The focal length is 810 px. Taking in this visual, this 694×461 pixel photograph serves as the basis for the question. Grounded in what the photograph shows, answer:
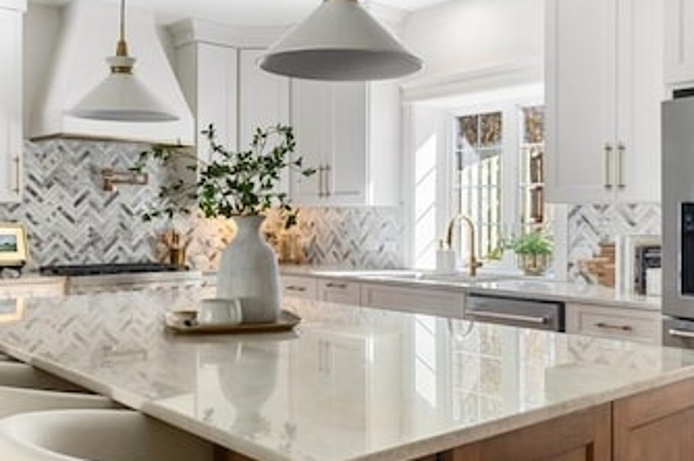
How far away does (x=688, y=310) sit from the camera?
120 inches

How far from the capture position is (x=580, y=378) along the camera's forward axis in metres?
1.73

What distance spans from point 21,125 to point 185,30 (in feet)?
4.34

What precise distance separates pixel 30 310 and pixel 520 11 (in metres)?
3.15

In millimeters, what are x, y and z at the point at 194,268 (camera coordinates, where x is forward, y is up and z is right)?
(5906, -276, -1091)

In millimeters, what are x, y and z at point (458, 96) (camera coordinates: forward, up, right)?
(5062, 838, 699)

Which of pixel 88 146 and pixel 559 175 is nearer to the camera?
pixel 559 175

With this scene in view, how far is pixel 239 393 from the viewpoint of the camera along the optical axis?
165cm

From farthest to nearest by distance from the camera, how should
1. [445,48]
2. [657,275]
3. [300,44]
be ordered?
[445,48] → [657,275] → [300,44]

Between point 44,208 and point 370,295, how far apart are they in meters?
2.25

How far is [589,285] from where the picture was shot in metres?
4.15

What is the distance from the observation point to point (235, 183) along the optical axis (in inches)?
99.3

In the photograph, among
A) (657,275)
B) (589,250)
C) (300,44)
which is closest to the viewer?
(300,44)

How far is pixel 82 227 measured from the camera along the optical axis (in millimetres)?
5557

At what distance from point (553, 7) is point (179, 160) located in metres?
2.86

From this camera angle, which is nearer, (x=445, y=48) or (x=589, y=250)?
(x=589, y=250)

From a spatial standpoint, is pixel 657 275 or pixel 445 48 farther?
pixel 445 48

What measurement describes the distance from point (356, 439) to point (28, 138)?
4577 millimetres

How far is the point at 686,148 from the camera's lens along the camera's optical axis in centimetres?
303

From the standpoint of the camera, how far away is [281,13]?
17.9ft

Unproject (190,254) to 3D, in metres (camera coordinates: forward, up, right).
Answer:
(6.05, -0.18, -1.15)

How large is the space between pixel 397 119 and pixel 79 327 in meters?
3.33

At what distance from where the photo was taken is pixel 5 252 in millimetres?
4955
